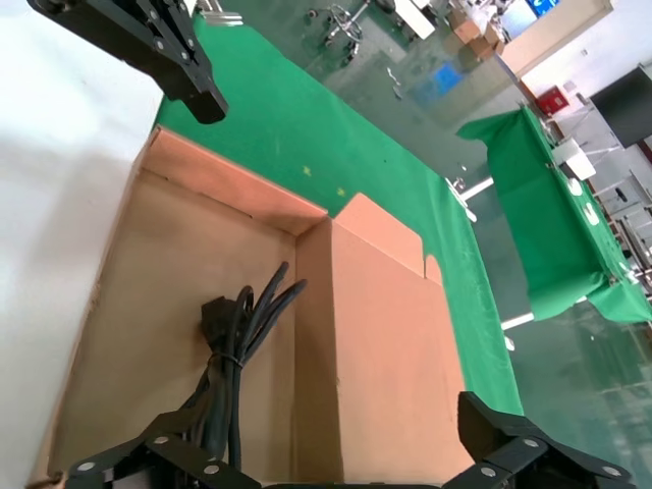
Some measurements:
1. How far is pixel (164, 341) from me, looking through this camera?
11.3 inches
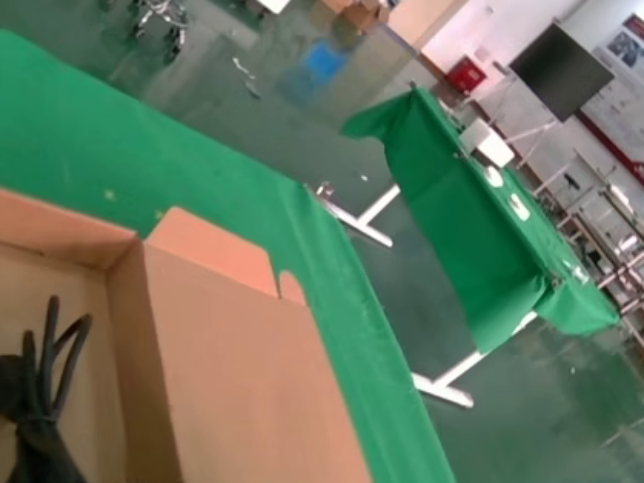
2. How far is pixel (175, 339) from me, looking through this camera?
18.6 inches
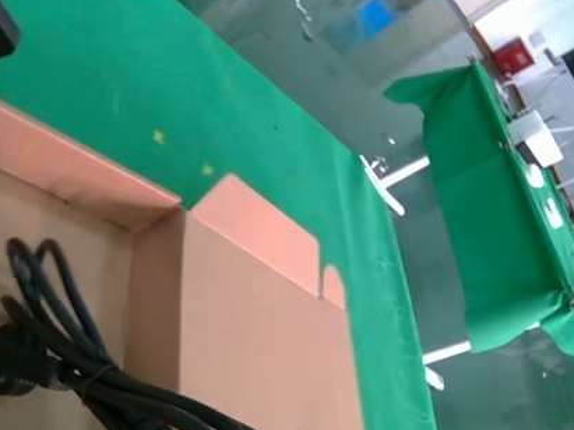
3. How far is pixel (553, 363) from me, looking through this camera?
138.8 inches
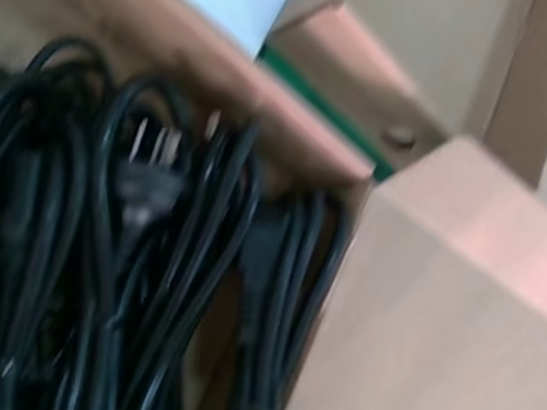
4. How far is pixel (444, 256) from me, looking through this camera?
11.3 inches
